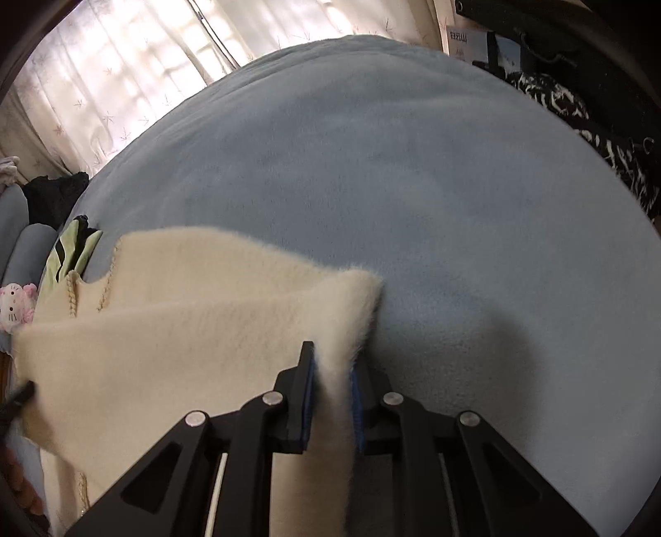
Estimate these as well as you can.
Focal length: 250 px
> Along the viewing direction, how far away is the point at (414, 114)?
~19.9 cm
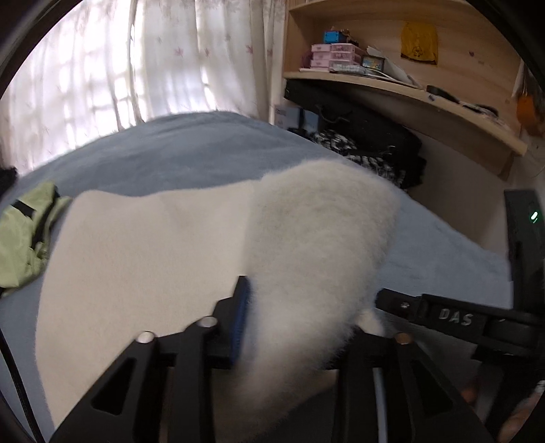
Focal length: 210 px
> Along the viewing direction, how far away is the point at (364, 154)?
~73.6 cm
